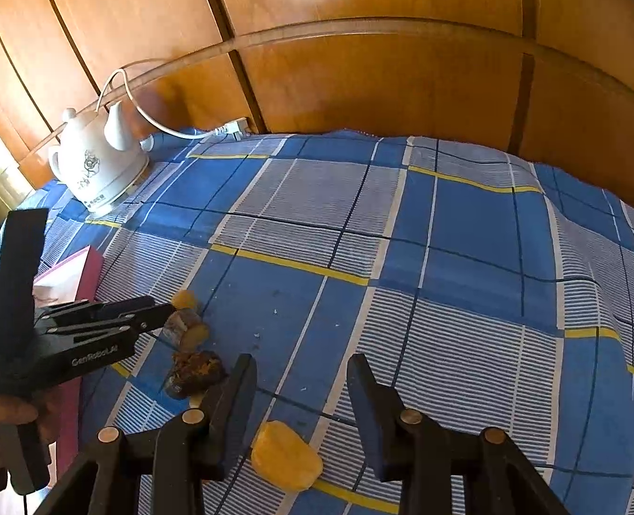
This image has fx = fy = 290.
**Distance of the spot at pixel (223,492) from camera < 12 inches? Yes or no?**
yes

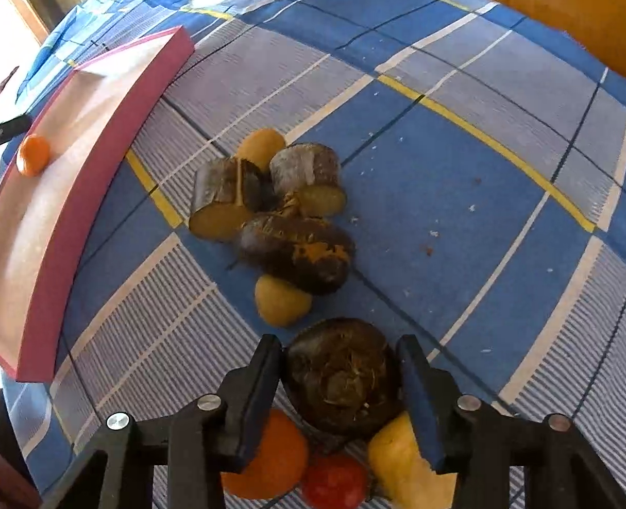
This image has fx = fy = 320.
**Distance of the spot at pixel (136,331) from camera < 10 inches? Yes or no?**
yes

